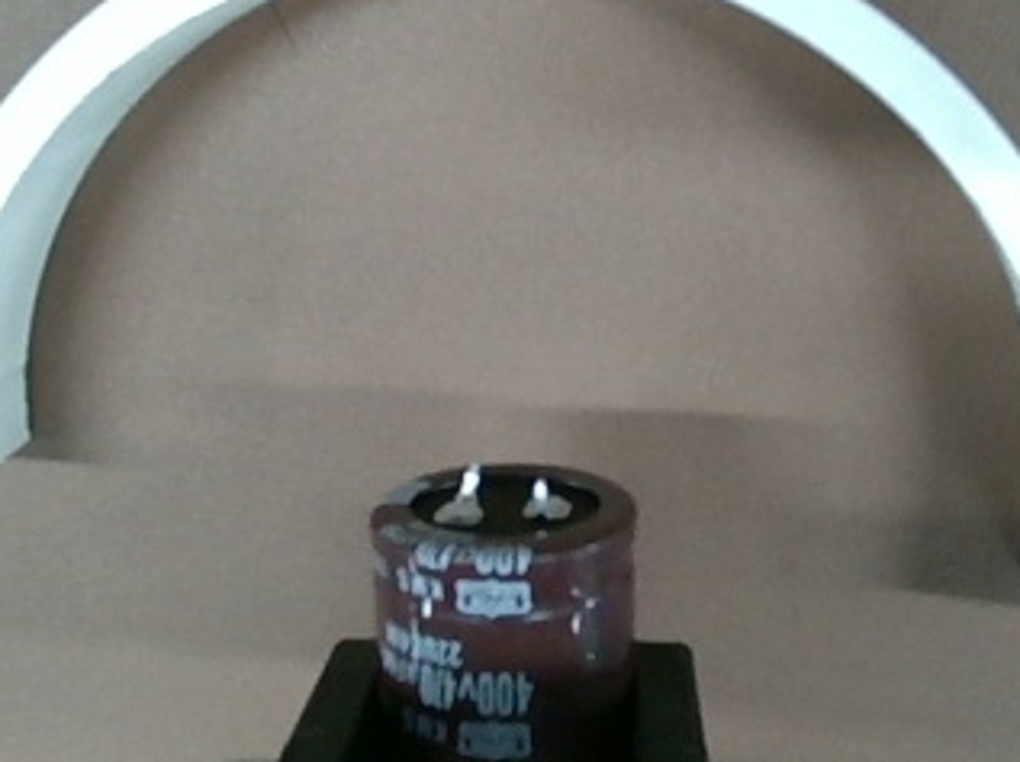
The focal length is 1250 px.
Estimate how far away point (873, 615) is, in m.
0.188
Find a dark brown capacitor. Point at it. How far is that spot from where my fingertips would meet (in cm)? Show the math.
Where the fingertips would meet: at (508, 758), depth ~ 16.4 cm
Dark brown capacitor: at (500, 561), depth ~ 12.8 cm
Forward = object depth - fingertip depth = 12.8 - 16.4 = -3.6 cm
Right of the fingertips ~ 0.1 cm
Down from the fingertips ~ -3.4 cm
Distance = sqrt(forward**2 + right**2 + down**2) = sqrt((-3.6)**2 + 0.1**2 + (-3.4)**2) = 5.0 cm
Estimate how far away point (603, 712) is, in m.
0.136
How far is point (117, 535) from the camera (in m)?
0.196
